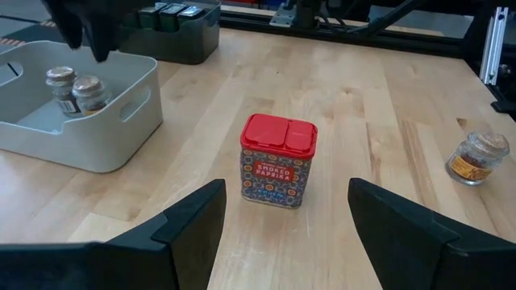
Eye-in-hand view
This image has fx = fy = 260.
**After going 0.2 metres forward, am I still short of the dark bin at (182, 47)?**
yes

**How far is it from the fingertips to the red-lidded spice box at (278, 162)?**
0.119 metres

**Which side of the fingers is the dark bin on, and how far over?**
left: 0.151 metres

**Which direction, up or down in its own view, must the hand go to point right at the dark bin?**
up

